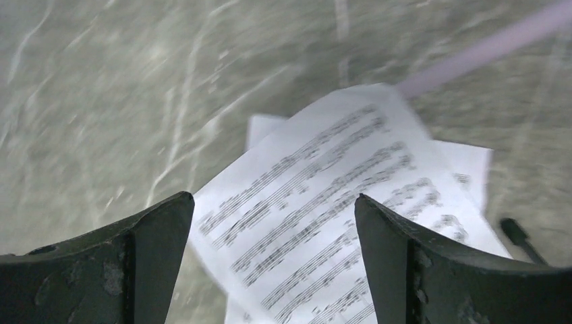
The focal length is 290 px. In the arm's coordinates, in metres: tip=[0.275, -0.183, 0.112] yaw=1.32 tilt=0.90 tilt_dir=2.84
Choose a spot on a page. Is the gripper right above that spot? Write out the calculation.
Page: pixel (274, 242)
Going straight down, the gripper lands at: (270, 185)
Error right in the image ≈ 0.005 m
Error up in the image ≈ -0.048 m
Image right, in the arm's axes = (cos(yaw), sin(yaw)) = (cos(1.32), sin(1.32)) = (0.248, 0.969)
Image up, in the arm's axes = (-sin(yaw), cos(yaw)) = (-0.969, 0.248)
Move = error right × image right + error up × image up = 0.005 × (0.248, 0.969) + (-0.048) × (-0.969, 0.248) = (0.048, -0.007) m
Target = tip + move = (0.275, -0.183) + (0.048, -0.007) = (0.323, -0.190) m
Length of the move = √(0.048² + (-0.007)²) = 0.049 m
Lined up (within 0.02 m)? 0.049 ≥ 0.02, so no
